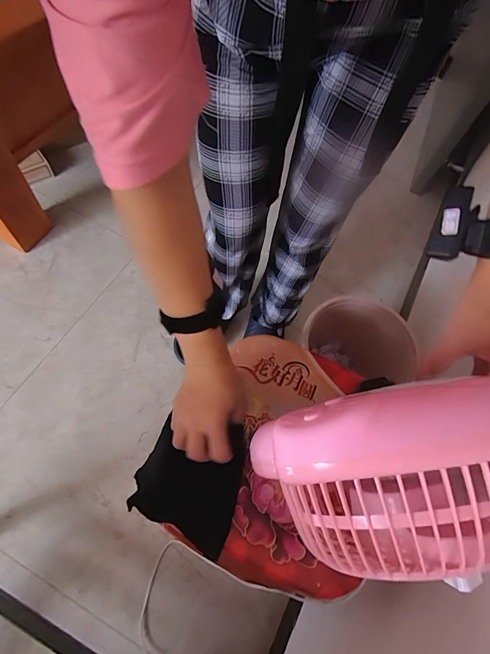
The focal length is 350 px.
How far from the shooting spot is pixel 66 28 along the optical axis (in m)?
0.202

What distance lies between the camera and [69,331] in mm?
987

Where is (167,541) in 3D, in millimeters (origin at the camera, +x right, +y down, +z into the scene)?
(-171, 473, 781)

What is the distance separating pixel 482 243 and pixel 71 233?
1126 millimetres

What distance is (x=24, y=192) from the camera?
0.962 metres

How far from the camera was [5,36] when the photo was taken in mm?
840

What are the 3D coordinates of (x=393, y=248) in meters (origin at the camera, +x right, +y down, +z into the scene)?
(0.540, -0.287, 1.288)

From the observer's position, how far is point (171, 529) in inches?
16.59

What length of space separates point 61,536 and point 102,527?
0.086 metres

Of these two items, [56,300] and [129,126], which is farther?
[56,300]

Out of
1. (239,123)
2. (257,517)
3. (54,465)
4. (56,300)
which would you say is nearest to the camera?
(257,517)

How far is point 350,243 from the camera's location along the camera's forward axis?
116.1 centimetres

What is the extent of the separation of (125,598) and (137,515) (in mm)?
153

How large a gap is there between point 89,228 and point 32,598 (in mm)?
961

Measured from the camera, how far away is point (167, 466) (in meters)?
0.452

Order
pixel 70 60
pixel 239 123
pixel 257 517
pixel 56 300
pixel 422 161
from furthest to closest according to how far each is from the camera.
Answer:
pixel 422 161 > pixel 56 300 > pixel 239 123 > pixel 257 517 > pixel 70 60

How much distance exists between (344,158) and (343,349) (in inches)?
21.11

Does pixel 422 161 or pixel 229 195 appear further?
pixel 422 161

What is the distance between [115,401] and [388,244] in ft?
3.442

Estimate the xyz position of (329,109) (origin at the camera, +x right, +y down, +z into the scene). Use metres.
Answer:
(0.118, -0.302, 0.493)

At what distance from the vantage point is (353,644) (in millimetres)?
476

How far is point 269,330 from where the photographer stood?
3.064 ft

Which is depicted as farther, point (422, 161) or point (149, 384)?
point (422, 161)
